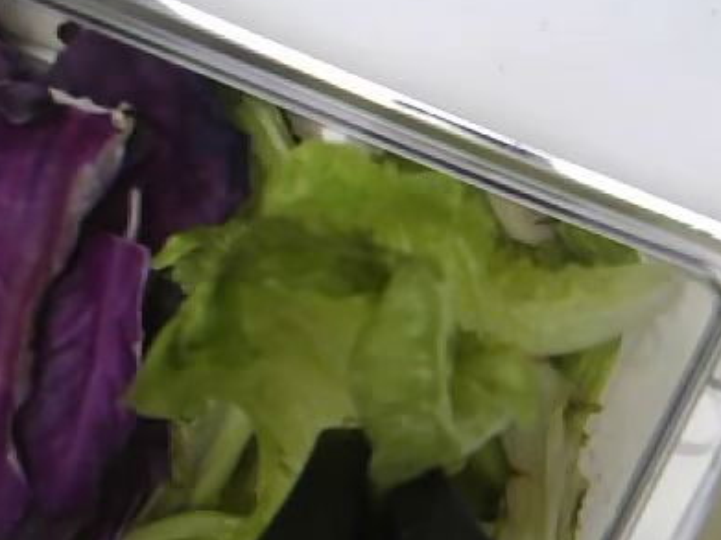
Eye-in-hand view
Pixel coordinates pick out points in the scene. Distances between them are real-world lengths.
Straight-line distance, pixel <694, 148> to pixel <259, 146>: 93 mm.
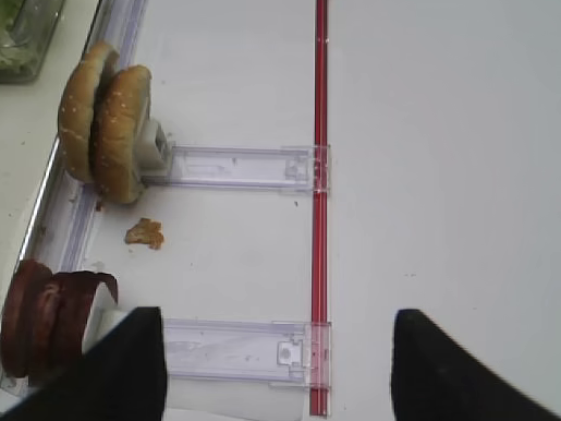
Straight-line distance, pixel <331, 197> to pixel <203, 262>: 100 mm.
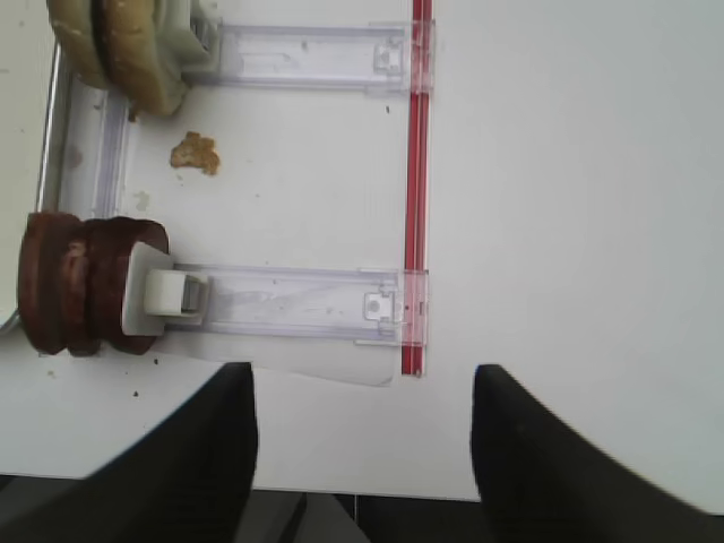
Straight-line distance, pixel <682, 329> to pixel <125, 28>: 291 mm.
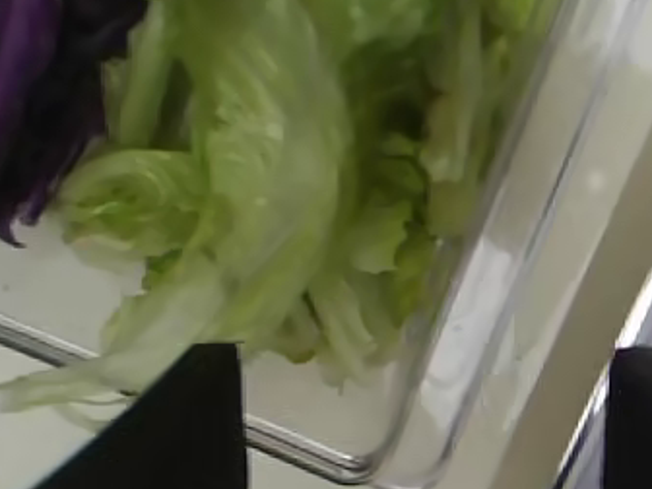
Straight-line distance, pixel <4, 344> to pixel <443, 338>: 117 mm.
